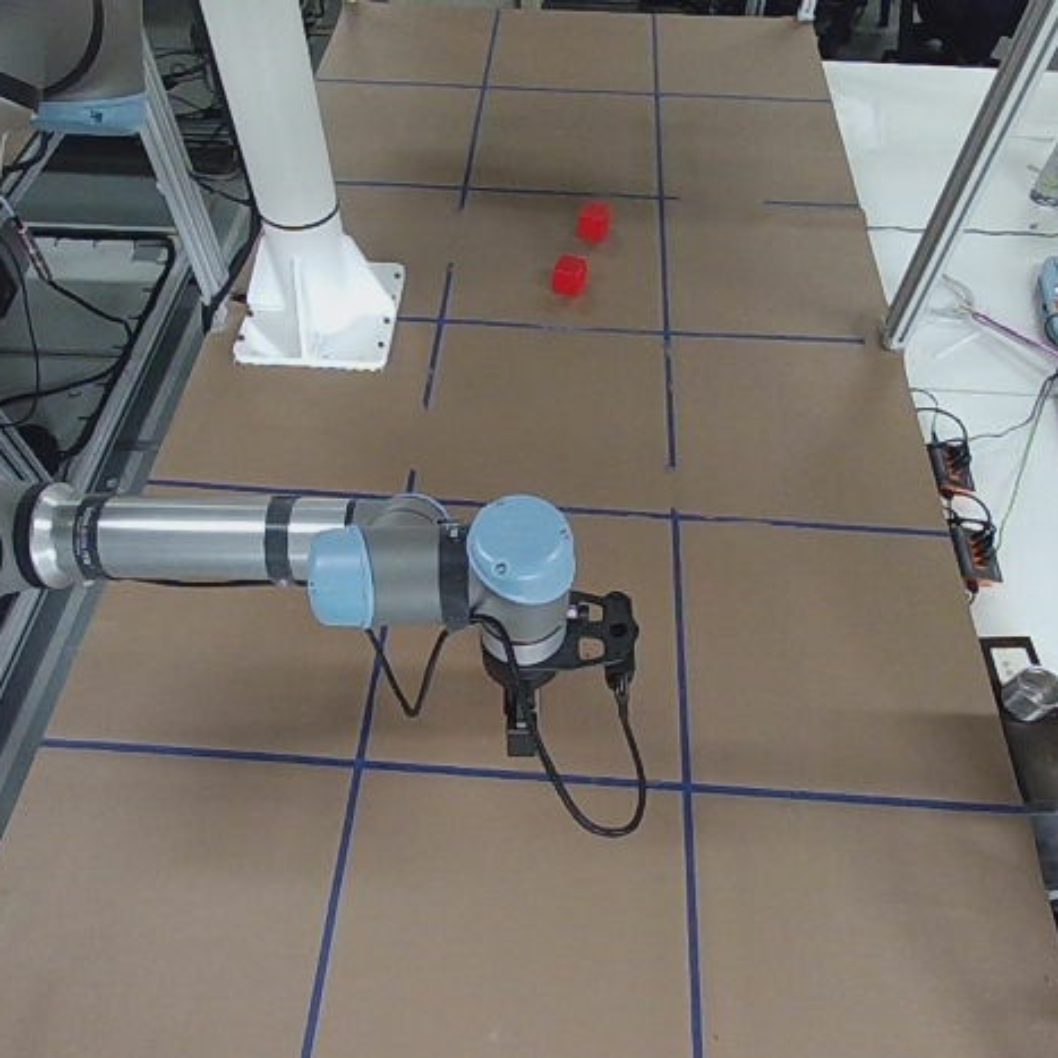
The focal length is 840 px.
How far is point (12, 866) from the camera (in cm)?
95.7
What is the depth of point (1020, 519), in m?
1.365
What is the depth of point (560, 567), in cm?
58.4
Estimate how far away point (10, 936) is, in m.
0.914
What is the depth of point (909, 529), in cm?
122.7
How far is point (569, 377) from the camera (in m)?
1.405
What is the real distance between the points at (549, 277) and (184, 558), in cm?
102.2
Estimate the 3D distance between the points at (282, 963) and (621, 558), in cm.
65.7
